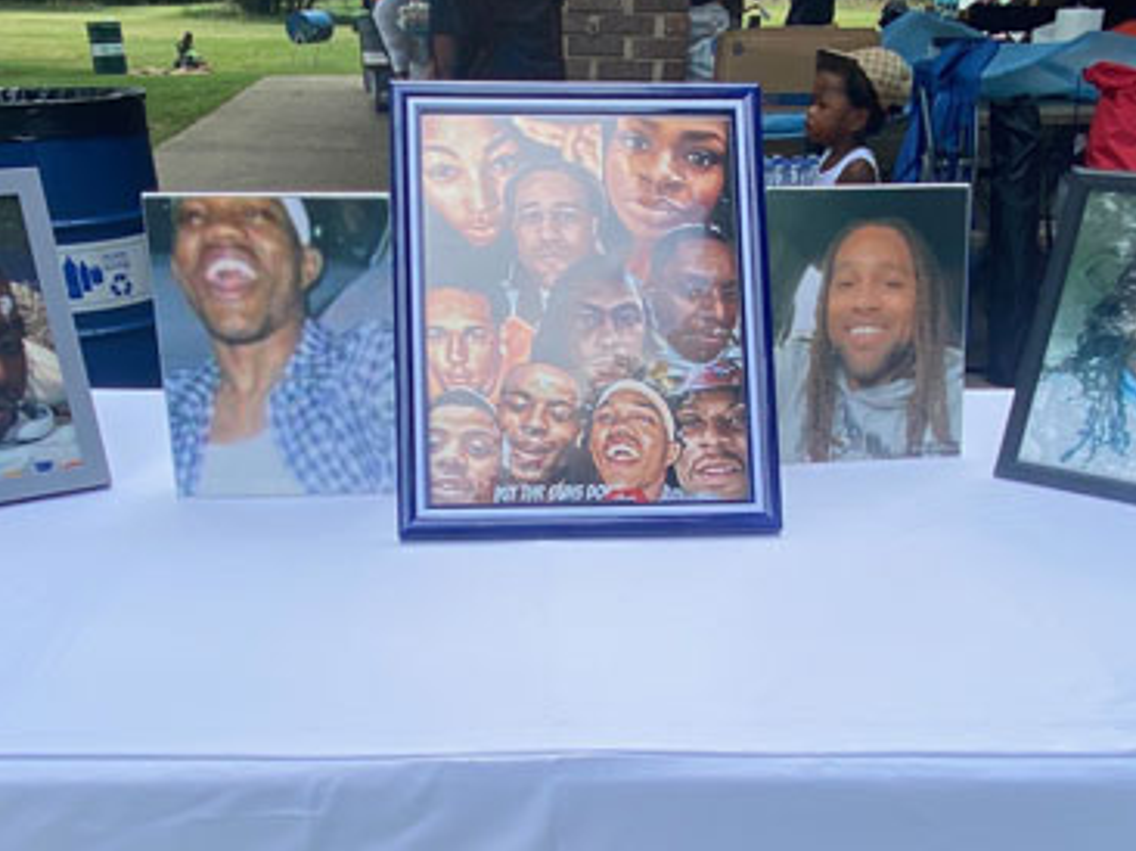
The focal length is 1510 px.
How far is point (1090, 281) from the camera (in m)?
2.121
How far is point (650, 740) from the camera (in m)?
1.695
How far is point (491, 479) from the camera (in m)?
2.042
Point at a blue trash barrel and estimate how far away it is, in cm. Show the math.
Position in the image: (76, 194)
Edges: (4, 88), (159, 386)
Size in the image = sqrt((159 - 4)**2 + (386 - 88)**2) = 336 px
Actual size ~ 72.1 cm
Distance from the camera = focal length * actual size / size in the image = 1510 * 72.1 / 336 = 324.0 cm
